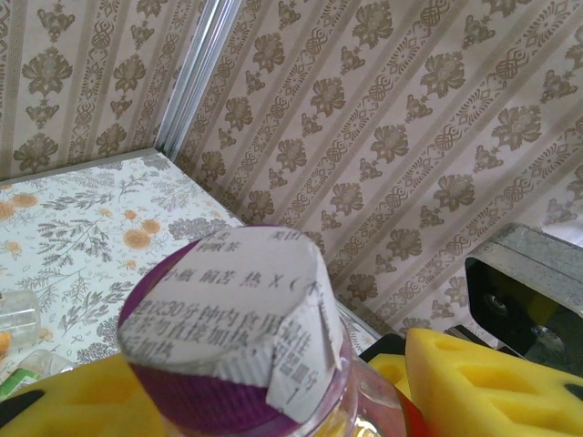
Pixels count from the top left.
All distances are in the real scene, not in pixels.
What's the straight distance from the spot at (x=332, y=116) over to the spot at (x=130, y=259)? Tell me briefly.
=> Roughly 41.9 centimetres.
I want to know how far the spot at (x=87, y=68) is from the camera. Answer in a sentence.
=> Its depth is about 52.8 centimetres.
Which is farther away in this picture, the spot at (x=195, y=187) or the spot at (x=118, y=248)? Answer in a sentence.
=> That would be the spot at (x=195, y=187).
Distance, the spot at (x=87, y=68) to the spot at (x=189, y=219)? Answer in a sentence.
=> That's roughly 28.6 centimetres.
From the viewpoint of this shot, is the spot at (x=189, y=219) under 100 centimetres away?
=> yes
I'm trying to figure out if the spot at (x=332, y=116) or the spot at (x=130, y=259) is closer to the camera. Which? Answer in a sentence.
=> The spot at (x=130, y=259) is closest.
